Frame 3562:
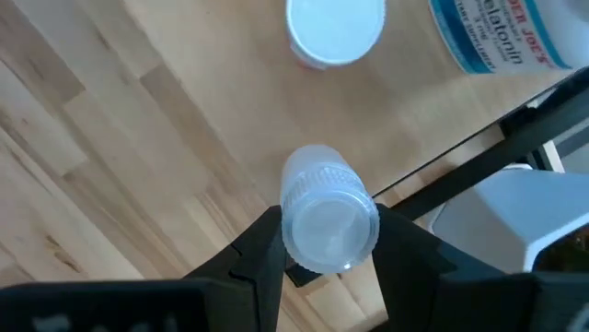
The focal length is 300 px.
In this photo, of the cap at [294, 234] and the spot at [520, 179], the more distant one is the spot at [520, 179].
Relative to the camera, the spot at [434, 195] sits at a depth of 4.9 inches.
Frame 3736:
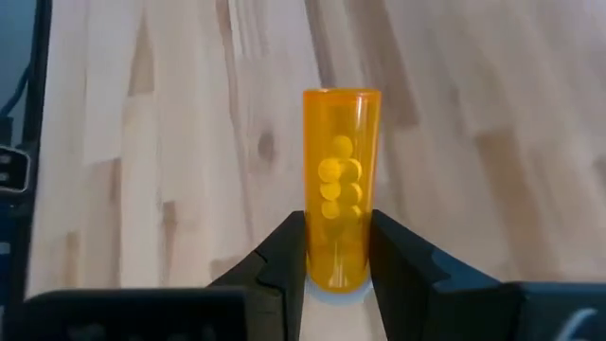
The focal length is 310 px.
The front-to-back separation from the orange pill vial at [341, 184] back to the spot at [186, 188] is 8.4 inches.
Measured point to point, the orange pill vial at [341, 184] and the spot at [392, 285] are 1.2 inches apart.
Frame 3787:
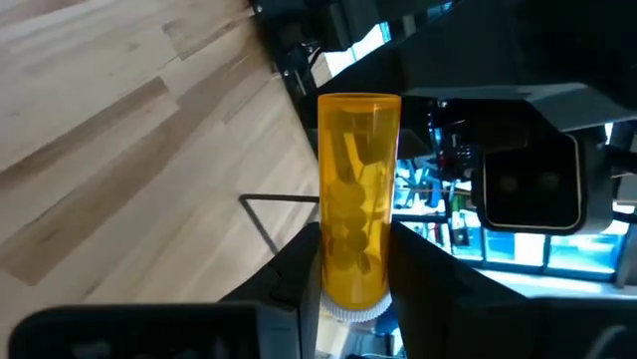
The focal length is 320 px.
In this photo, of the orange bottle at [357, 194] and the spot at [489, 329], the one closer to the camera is the spot at [489, 329].
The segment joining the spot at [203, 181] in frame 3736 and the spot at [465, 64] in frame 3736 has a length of 11.4 inches.
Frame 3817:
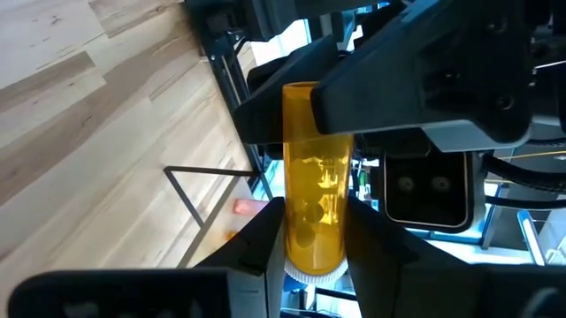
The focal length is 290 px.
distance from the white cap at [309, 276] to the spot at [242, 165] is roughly 24.0 inches
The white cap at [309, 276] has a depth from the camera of 3.8 inches.
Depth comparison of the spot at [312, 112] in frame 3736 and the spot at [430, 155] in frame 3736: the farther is the spot at [430, 155] in frame 3736.
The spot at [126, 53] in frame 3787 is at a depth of 13.4 inches.
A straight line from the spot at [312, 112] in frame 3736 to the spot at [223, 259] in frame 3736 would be 9.0 inches long.
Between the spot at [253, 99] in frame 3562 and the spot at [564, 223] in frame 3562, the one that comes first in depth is the spot at [253, 99] in frame 3562.
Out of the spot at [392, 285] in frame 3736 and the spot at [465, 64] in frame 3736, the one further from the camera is the spot at [465, 64] in frame 3736.
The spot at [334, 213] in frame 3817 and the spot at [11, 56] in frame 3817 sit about 14.3 inches from each other.
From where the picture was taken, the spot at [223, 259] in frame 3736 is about 11.1 inches away.
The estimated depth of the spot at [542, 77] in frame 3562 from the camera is 5.9 inches.
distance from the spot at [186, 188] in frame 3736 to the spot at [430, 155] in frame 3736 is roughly 9.4 inches
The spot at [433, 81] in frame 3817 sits 3.9 inches from the camera.
